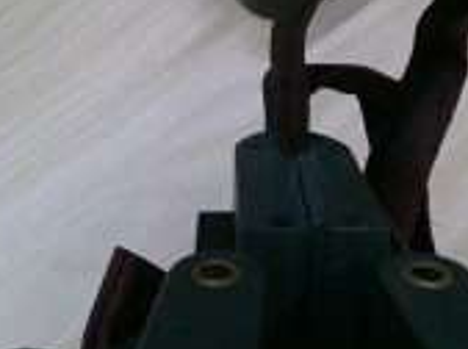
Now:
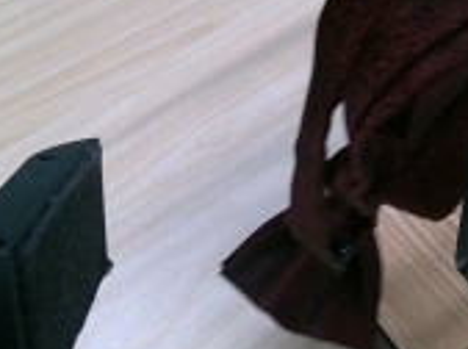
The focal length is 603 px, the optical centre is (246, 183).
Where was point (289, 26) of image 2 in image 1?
out of view
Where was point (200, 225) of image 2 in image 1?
out of view
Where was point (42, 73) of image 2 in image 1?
out of view
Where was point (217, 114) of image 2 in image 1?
out of view
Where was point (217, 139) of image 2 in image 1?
out of view
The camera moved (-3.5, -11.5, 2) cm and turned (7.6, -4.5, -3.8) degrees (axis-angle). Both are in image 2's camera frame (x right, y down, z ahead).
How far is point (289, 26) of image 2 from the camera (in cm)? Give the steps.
Same point in image 1: out of view, so can't triangulate
Estimated depth ~ 32.4 cm
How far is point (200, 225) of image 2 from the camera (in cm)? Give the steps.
Same point in image 1: out of view, so can't triangulate
Estimated depth ~ 27.5 cm
